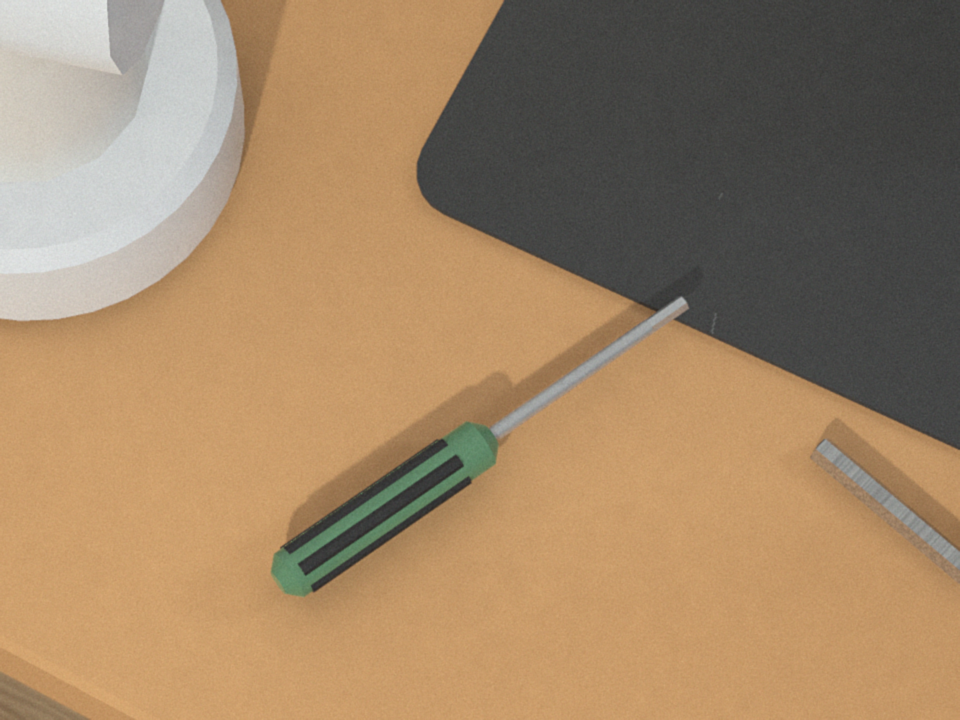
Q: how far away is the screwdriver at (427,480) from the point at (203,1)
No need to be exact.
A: approx. 12 centimetres
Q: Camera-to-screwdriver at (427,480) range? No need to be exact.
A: approx. 80 centimetres
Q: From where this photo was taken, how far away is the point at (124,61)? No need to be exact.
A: approx. 72 centimetres
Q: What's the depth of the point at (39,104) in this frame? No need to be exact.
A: approx. 77 centimetres
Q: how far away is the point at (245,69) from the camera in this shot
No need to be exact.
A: approx. 85 centimetres
